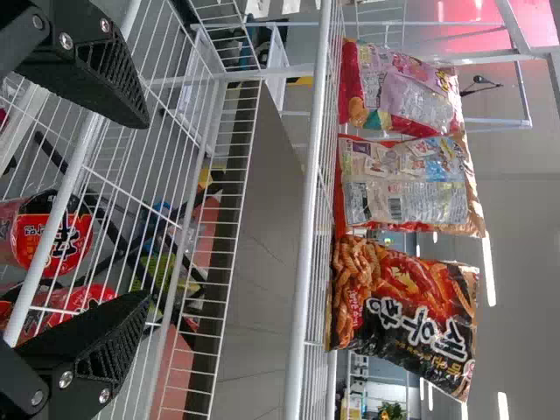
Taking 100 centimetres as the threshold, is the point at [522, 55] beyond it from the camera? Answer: No
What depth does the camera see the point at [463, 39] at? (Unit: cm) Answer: Roughly 176.0 centimetres from the viewpoint.
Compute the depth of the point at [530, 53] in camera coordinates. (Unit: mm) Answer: 589 millimetres.
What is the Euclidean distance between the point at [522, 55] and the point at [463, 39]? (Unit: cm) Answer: roughly 140.9 centimetres
